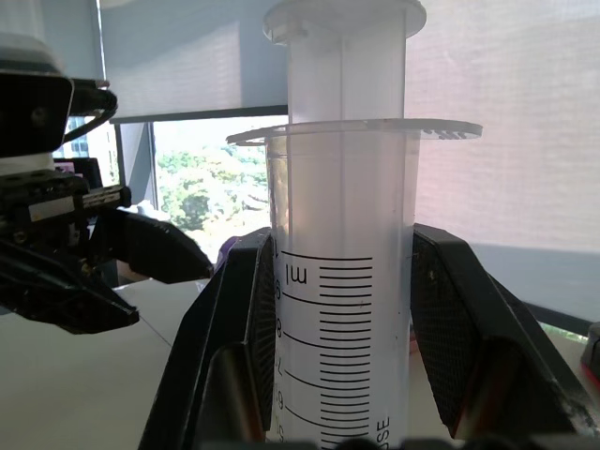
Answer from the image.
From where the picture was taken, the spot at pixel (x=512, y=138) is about 622 mm away.
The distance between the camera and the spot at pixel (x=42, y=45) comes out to 143 mm.
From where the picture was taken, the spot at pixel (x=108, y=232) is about 179 mm away.
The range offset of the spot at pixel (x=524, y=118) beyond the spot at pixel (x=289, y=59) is 517 mm.
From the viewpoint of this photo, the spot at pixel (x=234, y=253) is 83 mm away.
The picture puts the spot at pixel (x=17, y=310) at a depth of 117 mm.
